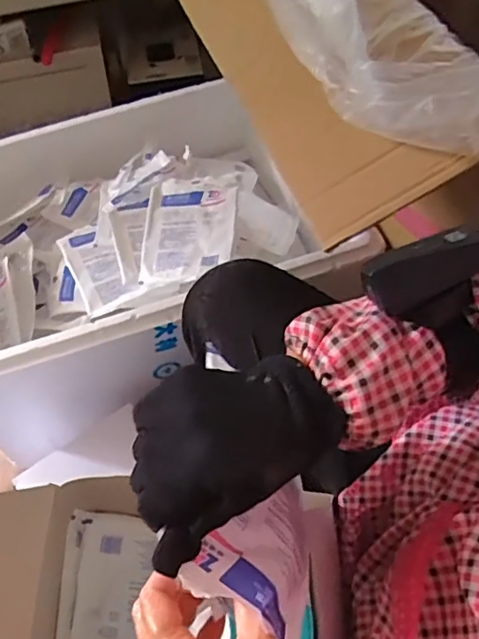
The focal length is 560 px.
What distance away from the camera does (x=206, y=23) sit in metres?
0.694

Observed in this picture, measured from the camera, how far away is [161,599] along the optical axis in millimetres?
315

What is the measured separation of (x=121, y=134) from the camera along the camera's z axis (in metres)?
0.895

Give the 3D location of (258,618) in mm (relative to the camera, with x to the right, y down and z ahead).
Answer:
(10, 167, 305)

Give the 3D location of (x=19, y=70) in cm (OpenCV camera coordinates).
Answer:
(-41.1, -46.0, 101.1)

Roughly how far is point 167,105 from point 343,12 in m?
0.383

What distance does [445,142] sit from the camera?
1.636ft

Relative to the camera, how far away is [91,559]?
0.581m

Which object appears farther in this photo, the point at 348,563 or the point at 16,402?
the point at 16,402

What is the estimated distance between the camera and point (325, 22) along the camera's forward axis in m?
0.589

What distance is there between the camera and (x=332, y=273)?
2.392ft

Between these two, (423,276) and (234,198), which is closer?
(423,276)

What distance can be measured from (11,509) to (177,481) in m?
0.251

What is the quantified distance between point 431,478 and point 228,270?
24.8 centimetres

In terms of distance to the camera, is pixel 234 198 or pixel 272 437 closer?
pixel 272 437

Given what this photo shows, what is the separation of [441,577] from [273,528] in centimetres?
11.6

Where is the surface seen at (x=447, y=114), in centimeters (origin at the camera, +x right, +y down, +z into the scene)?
(16.6, -16.6, 49.1)

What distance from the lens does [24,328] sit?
2.507ft

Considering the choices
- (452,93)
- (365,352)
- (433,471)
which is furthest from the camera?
(452,93)

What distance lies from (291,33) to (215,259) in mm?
263

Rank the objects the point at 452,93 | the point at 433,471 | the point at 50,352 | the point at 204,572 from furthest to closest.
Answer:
the point at 50,352 > the point at 452,93 > the point at 433,471 > the point at 204,572

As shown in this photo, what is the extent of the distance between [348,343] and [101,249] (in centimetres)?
51.9

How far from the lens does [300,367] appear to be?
355 millimetres
